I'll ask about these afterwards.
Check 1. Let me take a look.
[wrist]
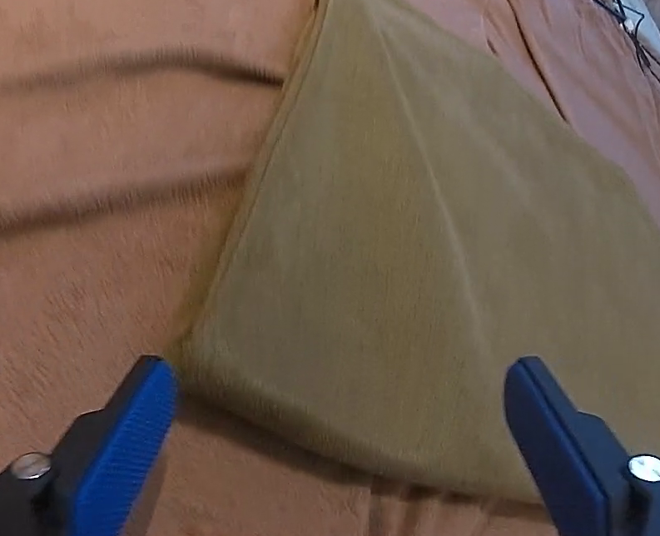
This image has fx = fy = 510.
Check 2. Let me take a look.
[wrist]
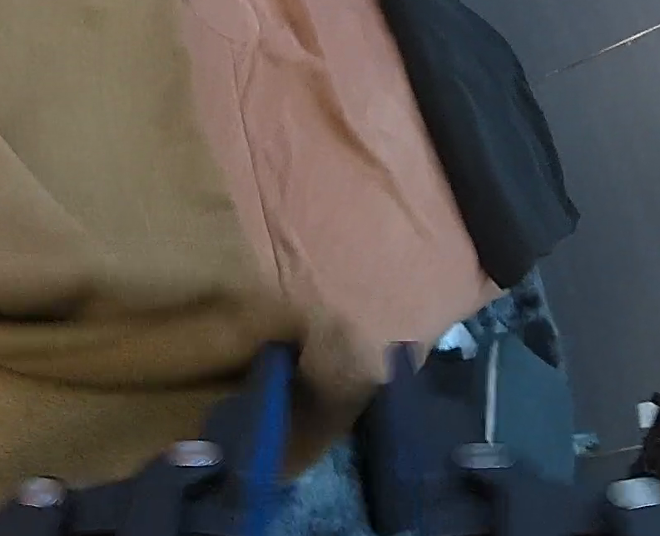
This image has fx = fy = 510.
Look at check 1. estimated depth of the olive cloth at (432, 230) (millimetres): 241
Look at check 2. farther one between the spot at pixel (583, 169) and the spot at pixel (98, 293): spot at pixel (583, 169)
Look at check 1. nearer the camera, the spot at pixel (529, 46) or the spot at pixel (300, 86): spot at pixel (300, 86)
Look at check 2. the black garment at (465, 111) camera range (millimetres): 442
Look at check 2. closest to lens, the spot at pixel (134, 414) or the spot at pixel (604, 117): spot at pixel (134, 414)
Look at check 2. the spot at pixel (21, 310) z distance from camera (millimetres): 126
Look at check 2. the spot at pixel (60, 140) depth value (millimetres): 164
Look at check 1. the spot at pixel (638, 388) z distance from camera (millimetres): 306
